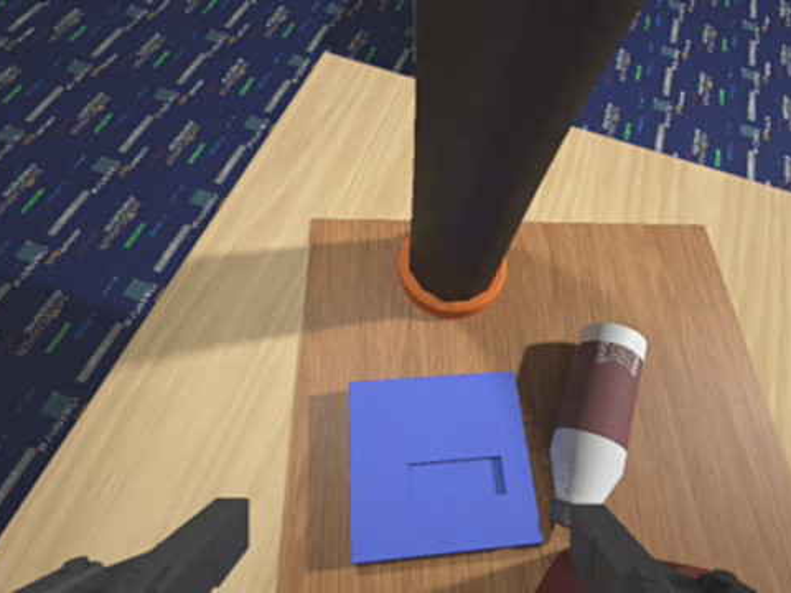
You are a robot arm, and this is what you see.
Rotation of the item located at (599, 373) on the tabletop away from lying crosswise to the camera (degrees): 67
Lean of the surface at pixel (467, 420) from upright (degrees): 90
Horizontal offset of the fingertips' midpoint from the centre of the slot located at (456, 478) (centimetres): 4
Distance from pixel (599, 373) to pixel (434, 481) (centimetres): 14
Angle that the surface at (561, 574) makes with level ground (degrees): 90
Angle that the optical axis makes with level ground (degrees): 65
